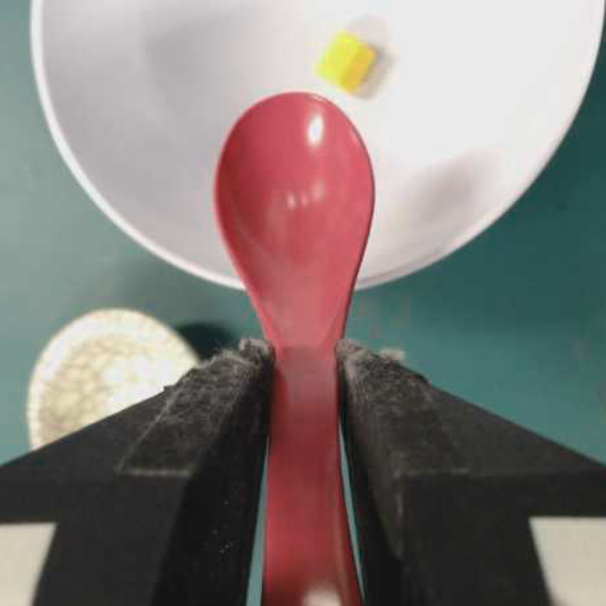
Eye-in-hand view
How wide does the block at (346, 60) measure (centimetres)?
Around 1.4 centimetres, I'd say.
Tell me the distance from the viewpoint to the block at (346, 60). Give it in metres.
About 0.259 metres.
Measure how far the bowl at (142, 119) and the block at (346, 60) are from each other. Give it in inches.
Roughly 2.5 inches in a straight line.
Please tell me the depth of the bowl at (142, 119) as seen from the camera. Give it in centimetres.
Around 25.8 centimetres.
